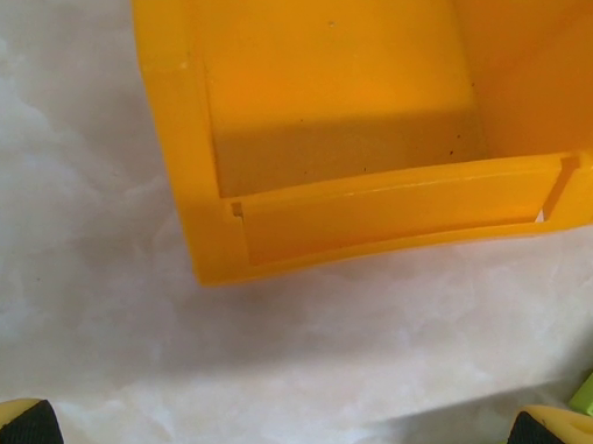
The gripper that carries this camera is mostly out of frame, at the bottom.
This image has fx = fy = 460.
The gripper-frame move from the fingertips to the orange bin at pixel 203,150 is 1.7 cm left, 4.9 cm up and 3.1 cm forward.
